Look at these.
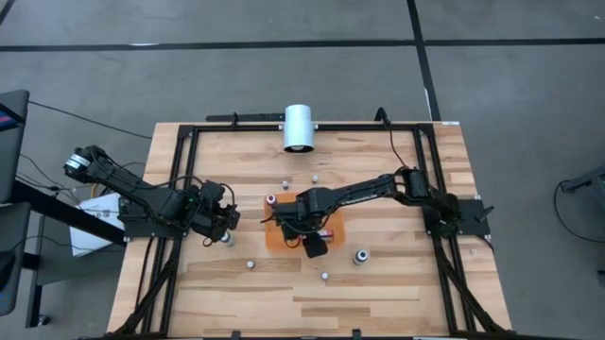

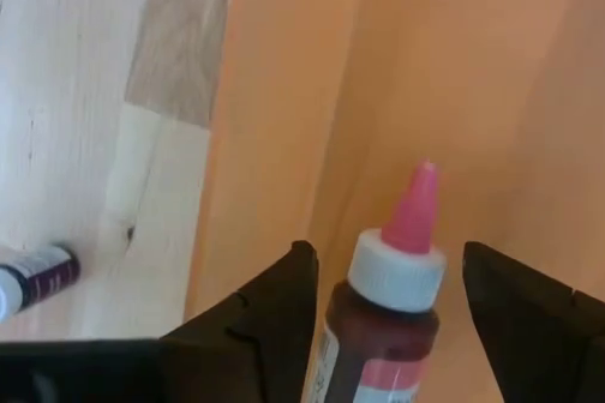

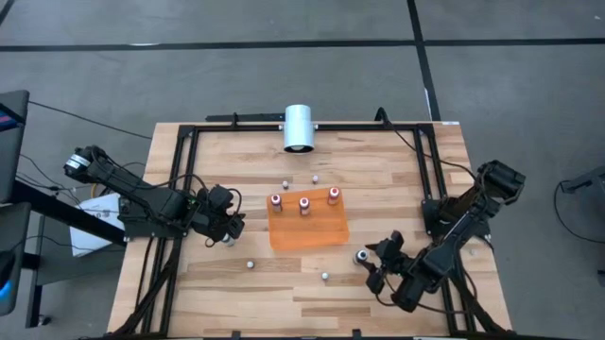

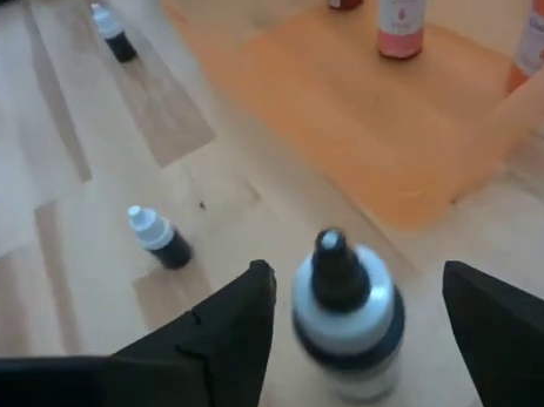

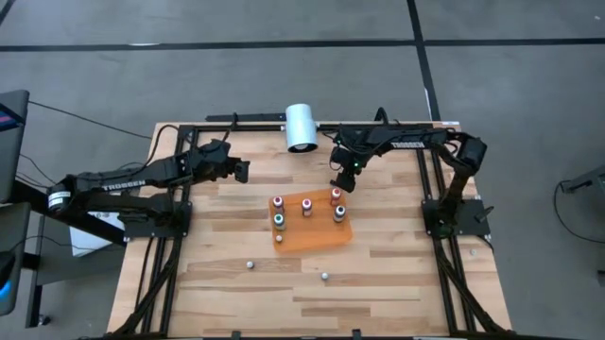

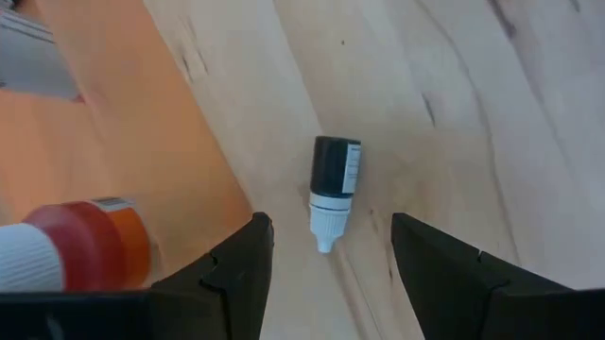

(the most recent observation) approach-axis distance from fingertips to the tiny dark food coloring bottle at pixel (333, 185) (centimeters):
1.8
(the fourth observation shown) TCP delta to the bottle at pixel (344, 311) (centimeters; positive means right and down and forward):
[-0.6, +0.0, -1.7]
